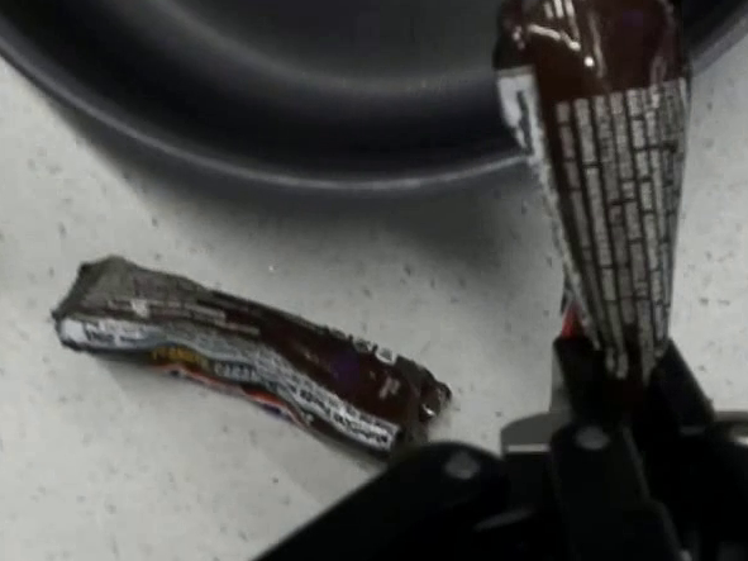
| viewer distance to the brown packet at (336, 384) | 28.8cm |
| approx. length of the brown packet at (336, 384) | 12.1cm |
